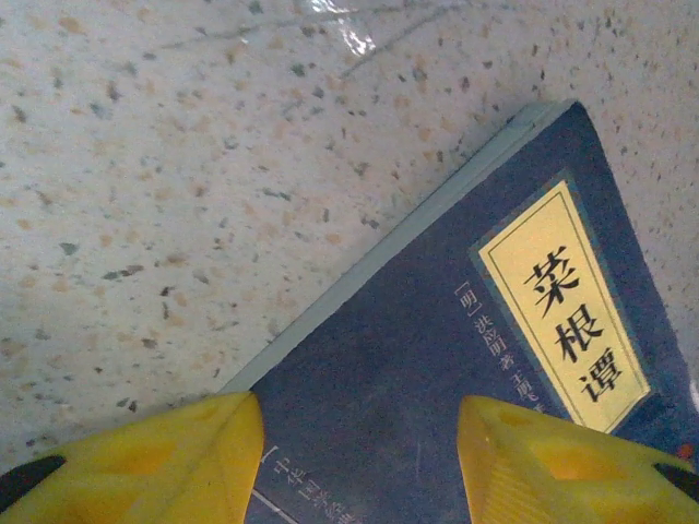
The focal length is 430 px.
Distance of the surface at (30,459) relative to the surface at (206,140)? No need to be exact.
0.07 m.
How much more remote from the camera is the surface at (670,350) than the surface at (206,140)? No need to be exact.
0.06 m.
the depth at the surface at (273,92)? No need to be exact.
0.09 m.
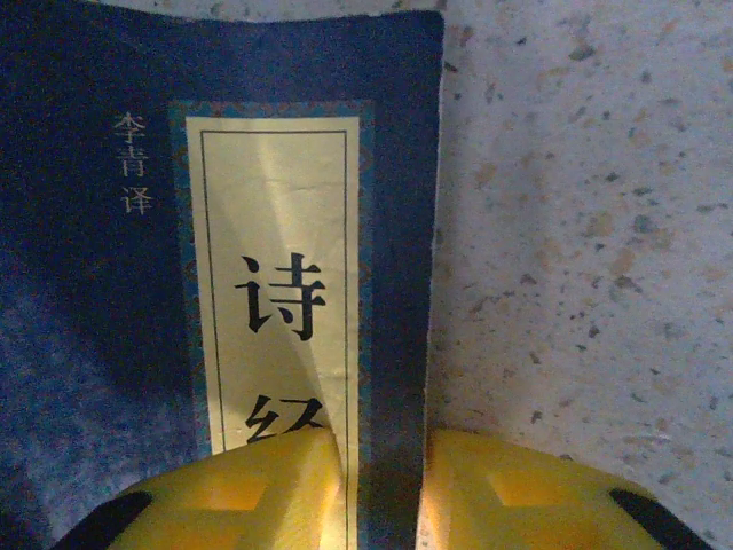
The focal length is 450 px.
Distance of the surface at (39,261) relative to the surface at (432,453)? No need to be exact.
0.08 m.
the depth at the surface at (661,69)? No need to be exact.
0.06 m.
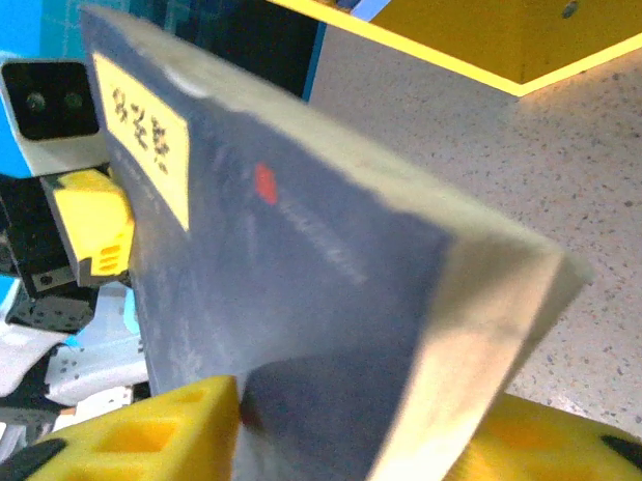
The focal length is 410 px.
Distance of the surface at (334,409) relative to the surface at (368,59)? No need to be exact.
0.51 m.
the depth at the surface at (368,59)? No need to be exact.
0.51 m.
